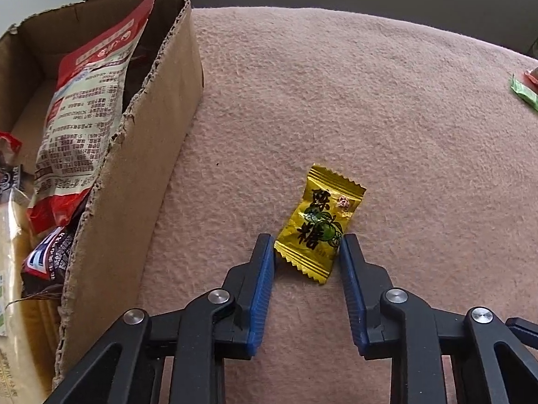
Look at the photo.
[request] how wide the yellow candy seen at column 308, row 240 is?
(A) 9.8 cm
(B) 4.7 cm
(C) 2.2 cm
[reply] C
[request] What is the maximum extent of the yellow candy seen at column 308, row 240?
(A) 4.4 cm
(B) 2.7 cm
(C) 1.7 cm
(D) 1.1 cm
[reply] A
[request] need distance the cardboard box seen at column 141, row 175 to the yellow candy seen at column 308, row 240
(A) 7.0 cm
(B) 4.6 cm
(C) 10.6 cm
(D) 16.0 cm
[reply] A
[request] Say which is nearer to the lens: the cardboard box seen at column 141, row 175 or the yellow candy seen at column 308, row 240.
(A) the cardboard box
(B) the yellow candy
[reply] A
